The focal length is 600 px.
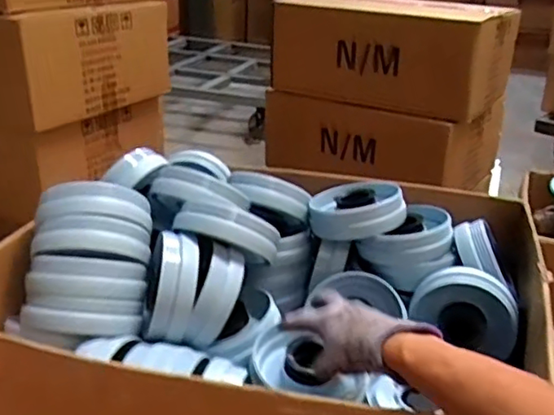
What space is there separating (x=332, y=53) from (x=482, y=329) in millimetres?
1123

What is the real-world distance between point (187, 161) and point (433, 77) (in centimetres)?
87.3

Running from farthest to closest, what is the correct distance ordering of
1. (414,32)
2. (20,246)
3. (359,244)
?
1. (414,32)
2. (359,244)
3. (20,246)

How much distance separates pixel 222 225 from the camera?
0.733 metres

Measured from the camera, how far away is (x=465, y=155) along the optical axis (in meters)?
1.676

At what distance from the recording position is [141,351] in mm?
661

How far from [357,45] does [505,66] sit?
506 millimetres

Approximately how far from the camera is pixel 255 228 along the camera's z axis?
0.738 metres

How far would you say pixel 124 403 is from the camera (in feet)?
1.867

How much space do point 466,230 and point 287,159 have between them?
3.662ft

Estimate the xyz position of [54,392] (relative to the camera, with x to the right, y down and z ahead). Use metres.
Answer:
(-0.212, 0.178, 0.587)

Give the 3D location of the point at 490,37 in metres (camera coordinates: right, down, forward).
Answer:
(0.575, -0.458, 1.567)

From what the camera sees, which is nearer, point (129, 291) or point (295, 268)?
point (129, 291)

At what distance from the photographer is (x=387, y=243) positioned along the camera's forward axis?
78.7 centimetres

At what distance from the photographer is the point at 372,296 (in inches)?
31.22

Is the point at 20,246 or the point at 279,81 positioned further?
the point at 279,81

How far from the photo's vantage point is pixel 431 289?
755 mm

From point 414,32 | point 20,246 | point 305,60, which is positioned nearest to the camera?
point 20,246

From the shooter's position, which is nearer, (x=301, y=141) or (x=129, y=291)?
(x=129, y=291)

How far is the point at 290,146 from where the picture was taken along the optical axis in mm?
1853

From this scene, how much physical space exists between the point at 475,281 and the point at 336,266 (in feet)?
0.628

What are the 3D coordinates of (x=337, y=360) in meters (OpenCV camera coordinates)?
(0.056, 0.139, 0.543)

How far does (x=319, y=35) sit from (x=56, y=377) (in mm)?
1331
